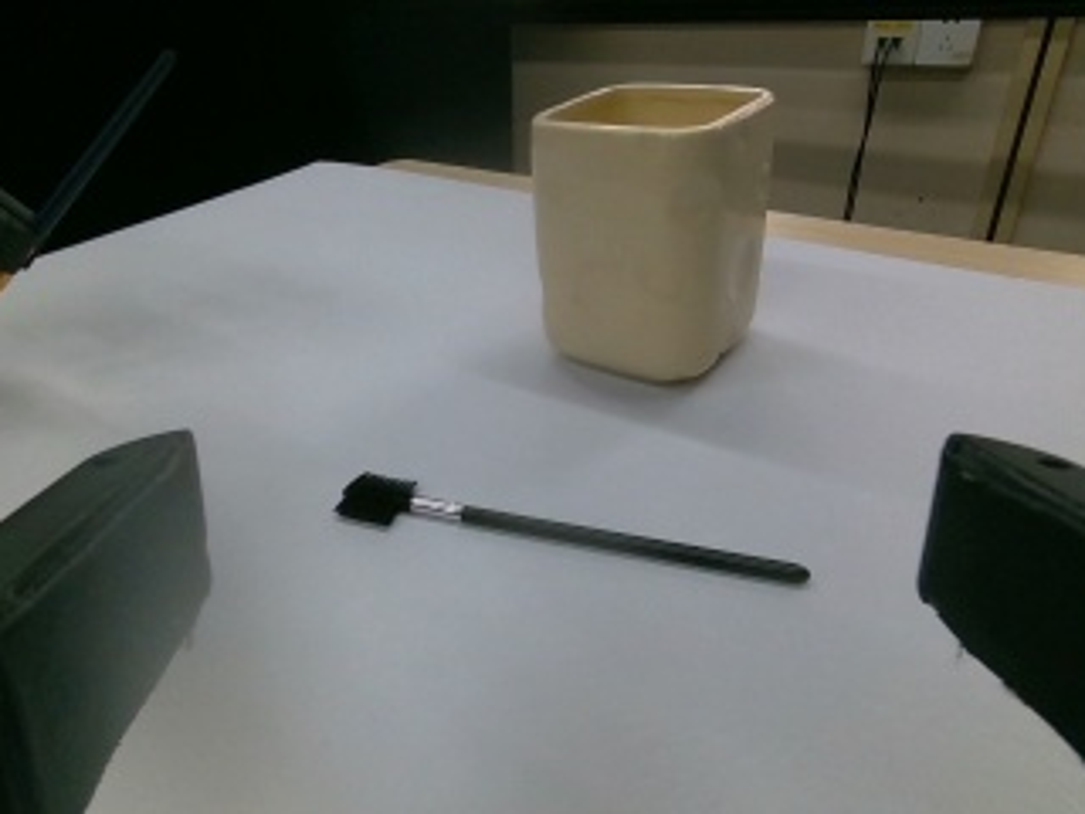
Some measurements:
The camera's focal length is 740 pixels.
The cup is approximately 4 in in width.
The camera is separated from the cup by 11 in.
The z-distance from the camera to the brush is 10 in.
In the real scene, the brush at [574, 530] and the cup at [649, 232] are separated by 5 in, point to point.
